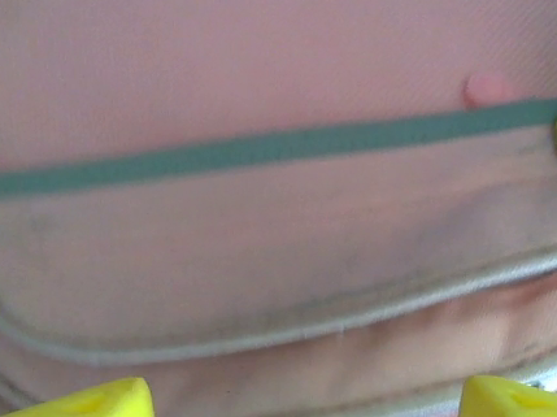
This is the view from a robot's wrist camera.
Estimate the camera's range to the point at (522, 95).
A. 6.4 centimetres
B. 10.3 centimetres
C. 16.4 centimetres
Answer: C. 16.4 centimetres
Checking: how far is the point at (405, 296) from my camera right now?
A. 14.0 centimetres
B. 4.4 centimetres
C. 7.9 centimetres
D. 2.5 centimetres
Answer: A. 14.0 centimetres
which is deeper the point at (484, 390) or the point at (277, 287)
A. the point at (484, 390)
B. the point at (277, 287)
Answer: B. the point at (277, 287)
Tell me how far into the scene the point at (69, 226) sits, measured from the camera.
A. 8.7 centimetres
B. 4.9 centimetres
C. 15.5 centimetres
D. 27.6 centimetres
Answer: C. 15.5 centimetres
